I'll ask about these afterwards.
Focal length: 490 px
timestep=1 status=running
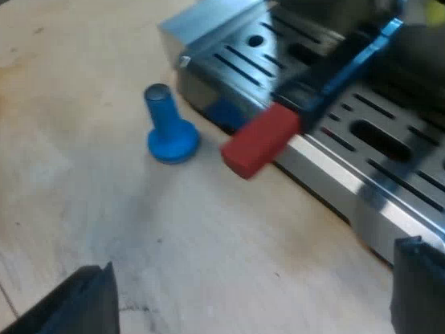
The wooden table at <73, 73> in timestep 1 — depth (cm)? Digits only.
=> 58.1
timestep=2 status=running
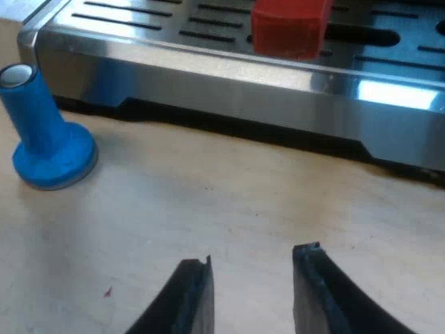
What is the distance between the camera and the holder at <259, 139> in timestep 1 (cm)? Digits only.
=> 27.1
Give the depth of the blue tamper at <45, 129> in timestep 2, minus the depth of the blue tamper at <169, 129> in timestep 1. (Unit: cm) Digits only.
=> -15.9
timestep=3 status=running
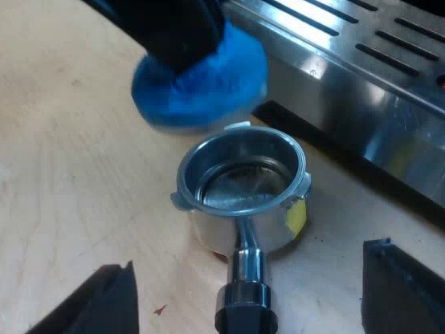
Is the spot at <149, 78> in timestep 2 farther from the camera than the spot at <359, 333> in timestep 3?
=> Yep
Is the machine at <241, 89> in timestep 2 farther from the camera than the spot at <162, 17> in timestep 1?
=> Nope
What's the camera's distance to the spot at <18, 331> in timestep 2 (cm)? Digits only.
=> 25.1
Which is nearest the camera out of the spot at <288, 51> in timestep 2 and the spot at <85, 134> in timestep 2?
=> spot at <288, 51> in timestep 2
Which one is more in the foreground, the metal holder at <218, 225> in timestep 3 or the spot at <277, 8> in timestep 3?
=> metal holder at <218, 225> in timestep 3
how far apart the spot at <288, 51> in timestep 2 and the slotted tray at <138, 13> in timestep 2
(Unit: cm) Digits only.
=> 20.7
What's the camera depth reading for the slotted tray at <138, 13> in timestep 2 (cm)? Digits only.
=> 33.1
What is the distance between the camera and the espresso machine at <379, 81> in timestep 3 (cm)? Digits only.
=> 23.0
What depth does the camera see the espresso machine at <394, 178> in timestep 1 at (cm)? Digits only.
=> 36.0
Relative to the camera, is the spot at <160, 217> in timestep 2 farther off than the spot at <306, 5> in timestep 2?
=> Yep
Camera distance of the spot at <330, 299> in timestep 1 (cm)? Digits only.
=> 36.6
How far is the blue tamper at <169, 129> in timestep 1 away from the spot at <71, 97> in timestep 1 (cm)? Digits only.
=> 16.2
